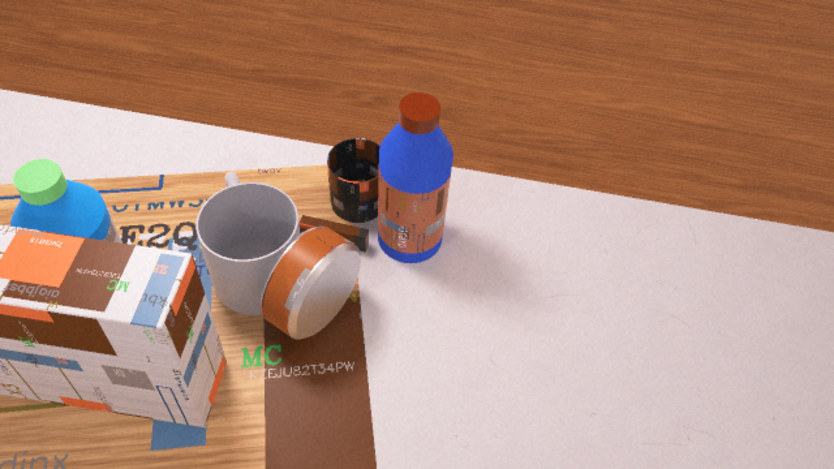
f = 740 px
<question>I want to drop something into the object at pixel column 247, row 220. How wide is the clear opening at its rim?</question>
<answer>7 cm</answer>
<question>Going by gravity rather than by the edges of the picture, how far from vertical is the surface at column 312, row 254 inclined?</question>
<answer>89 deg</answer>
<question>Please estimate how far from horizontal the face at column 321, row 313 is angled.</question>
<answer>90 deg</answer>
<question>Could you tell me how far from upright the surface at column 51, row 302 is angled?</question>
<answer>89 deg</answer>
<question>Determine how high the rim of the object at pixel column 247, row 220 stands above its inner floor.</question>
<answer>7 cm</answer>
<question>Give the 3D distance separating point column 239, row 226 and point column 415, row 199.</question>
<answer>16 cm</answer>
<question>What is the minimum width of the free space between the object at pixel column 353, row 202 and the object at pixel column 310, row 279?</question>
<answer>5 cm</answer>
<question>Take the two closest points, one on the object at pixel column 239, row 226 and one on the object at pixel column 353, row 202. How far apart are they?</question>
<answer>5 cm</answer>
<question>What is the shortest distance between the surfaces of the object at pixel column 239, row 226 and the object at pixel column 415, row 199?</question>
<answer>7 cm</answer>
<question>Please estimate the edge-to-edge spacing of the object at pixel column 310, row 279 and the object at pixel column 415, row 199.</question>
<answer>4 cm</answer>
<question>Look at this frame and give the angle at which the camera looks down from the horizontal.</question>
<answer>53 deg</answer>
